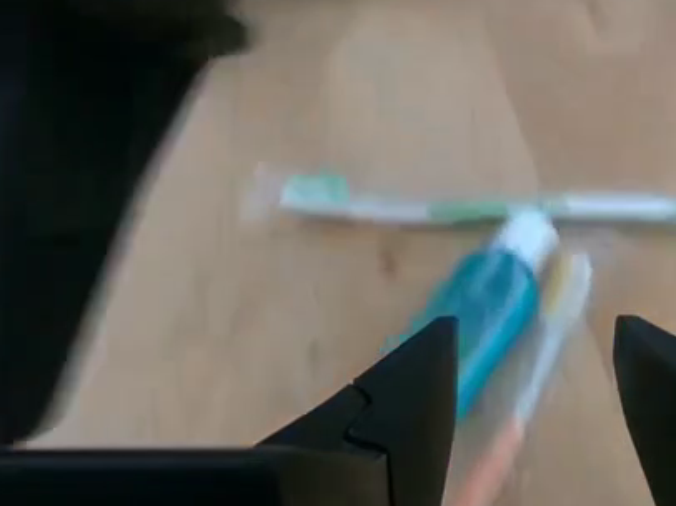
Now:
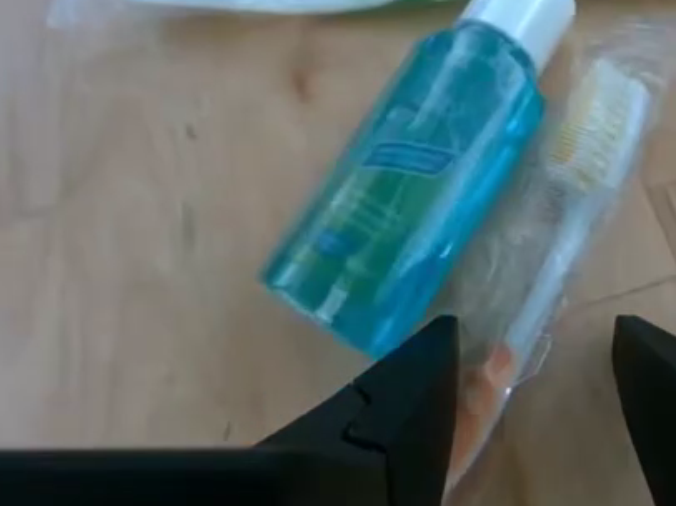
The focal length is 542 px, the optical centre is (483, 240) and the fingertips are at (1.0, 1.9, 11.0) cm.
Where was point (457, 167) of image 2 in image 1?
[489, 329]
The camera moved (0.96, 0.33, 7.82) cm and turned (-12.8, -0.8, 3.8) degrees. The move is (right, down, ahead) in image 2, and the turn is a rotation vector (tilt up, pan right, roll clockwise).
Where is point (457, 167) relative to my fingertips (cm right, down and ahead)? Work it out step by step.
Same point in image 1: (489, 329)
Lens distortion: small
Corrected for the turn = (489, 329) rotated by (12.8, 0.8, -3.8) degrees = (498, 206)
Shift in x = 498 - 457 = 41 px
Pixels from centre = 498 - 483 = 15 px
Depth = (focal length * move right - pixels from centre * move ahead) / shift = (542 * 0.96 - 15 * 7.82) / 41 = (520.32 - 117.3) / 41 = 403.02 / 41 = 9.8 cm
Right of the camera = (x - centre x) * depth / focal length = (457 - 483) * 9.8 / 542 = -0.5 cm
Down from the camera = (y - centre y) * depth / focal length = (167 - 240) * 9.8 / 542 = -1.3 cm
From the fingertips = (right, down, depth) - fingertips = (-0.5, -1.3, 9.8) - (1.0, 1.9, 11.0) = (-1.5, -3.2, -1.2) cm
If I closed now, would that point be between the fingertips? no
